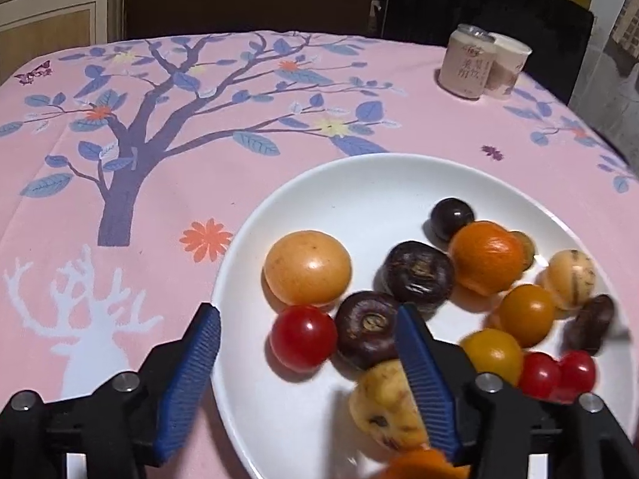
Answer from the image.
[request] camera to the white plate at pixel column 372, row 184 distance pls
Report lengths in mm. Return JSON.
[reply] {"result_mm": 243}
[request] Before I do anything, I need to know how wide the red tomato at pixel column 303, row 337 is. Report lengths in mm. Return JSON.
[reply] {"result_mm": 29}
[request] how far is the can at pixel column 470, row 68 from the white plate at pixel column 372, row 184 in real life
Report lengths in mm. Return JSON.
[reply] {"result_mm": 290}
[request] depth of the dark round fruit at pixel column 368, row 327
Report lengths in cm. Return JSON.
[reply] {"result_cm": 16.5}
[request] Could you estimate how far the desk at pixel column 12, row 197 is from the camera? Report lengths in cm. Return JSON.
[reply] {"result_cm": 21.8}
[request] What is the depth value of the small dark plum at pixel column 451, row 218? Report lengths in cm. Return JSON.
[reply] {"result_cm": 22.3}
